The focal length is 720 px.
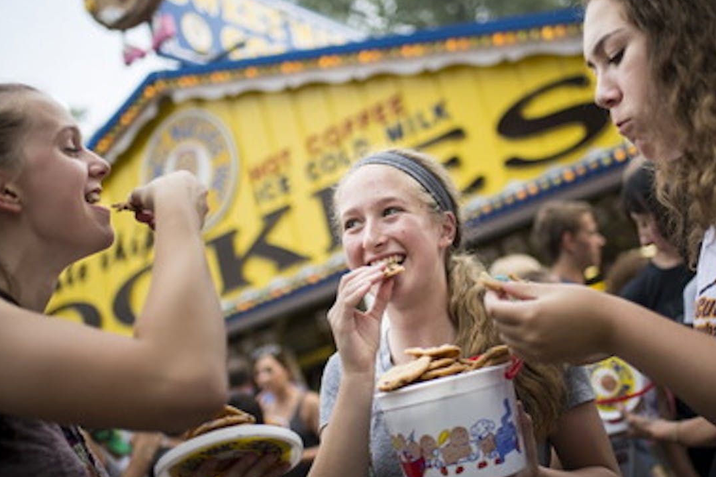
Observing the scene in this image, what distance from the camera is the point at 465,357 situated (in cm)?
207

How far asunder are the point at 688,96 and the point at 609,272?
13.5ft

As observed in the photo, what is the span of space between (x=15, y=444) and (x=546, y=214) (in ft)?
12.6

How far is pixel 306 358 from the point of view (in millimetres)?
11105

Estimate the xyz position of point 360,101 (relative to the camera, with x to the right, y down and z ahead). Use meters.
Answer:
(0.03, -1.64, 8.56)

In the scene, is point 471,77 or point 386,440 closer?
point 386,440

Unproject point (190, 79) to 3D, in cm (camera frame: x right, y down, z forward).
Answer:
(-232, -220, 998)

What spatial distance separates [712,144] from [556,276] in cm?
288

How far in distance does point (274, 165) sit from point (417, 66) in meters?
2.54

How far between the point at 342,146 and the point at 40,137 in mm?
7222

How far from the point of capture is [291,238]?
30.2ft

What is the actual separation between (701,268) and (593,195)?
19.0 feet

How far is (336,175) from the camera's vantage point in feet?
29.1

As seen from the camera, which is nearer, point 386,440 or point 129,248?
point 386,440

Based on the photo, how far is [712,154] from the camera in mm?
1457

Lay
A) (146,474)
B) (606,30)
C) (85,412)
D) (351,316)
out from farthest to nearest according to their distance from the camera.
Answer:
(146,474) > (351,316) > (606,30) > (85,412)

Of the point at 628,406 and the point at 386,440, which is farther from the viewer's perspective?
the point at 628,406

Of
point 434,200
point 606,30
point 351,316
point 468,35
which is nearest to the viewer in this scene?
point 606,30

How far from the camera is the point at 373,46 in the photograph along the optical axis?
8.10m

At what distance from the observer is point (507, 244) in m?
8.39

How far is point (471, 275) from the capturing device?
2320mm

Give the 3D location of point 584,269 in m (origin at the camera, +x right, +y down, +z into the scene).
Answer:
(1.50, 0.21, 4.69)

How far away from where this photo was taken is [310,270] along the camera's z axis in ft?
29.3
